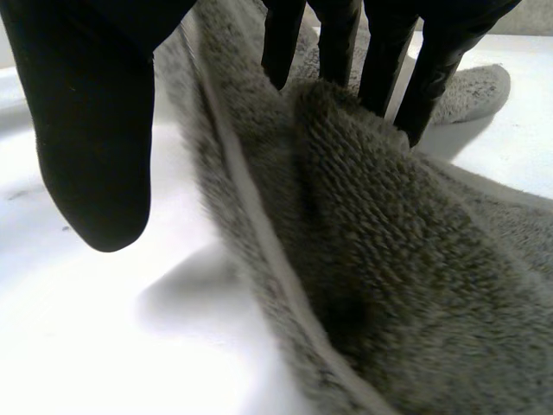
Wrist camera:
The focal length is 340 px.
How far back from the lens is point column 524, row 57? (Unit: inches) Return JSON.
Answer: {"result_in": 18.0}
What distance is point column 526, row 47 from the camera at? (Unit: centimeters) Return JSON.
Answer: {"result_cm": 48.6}
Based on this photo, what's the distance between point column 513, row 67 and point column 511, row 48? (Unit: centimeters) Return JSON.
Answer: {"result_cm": 7.8}
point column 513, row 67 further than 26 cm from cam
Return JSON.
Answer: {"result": true}
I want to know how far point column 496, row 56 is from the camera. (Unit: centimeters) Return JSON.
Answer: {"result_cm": 47.4}
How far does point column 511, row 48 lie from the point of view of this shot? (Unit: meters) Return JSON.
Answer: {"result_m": 0.489}
